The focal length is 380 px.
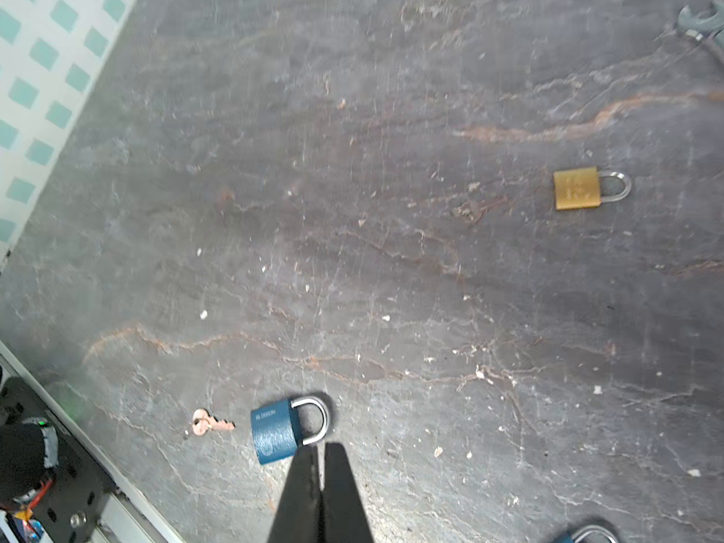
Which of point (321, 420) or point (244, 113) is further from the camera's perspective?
point (244, 113)

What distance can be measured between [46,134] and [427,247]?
592mm

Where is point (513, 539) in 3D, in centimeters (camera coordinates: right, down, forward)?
(8.7, 14.7, 24.2)

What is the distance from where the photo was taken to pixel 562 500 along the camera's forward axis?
9.42 inches

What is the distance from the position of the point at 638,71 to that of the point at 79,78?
68.5cm

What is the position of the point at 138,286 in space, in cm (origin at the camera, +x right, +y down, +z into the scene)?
(-23.4, 1.4, 37.6)

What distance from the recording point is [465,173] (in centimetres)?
29.7

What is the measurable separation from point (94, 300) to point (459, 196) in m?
0.389

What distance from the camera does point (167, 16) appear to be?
464 mm

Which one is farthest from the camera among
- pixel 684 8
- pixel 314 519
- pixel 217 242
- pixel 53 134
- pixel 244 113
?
pixel 53 134

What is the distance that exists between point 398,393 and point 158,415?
22.2 cm

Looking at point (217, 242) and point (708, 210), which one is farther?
point (217, 242)

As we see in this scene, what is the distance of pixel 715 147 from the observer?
0.833ft

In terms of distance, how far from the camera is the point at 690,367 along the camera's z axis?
9.27 inches

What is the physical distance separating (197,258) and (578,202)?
31.8 cm

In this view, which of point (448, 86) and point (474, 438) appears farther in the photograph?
point (448, 86)

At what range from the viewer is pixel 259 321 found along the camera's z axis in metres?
0.324

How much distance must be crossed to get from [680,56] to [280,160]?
301 mm

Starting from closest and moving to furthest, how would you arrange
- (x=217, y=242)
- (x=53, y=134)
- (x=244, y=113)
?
(x=217, y=242) → (x=244, y=113) → (x=53, y=134)

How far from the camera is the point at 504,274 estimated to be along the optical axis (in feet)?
0.898

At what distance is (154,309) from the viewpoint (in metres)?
0.364

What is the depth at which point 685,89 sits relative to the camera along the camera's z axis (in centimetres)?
26.5

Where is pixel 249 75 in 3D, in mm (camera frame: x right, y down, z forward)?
(-122, -197, 391)
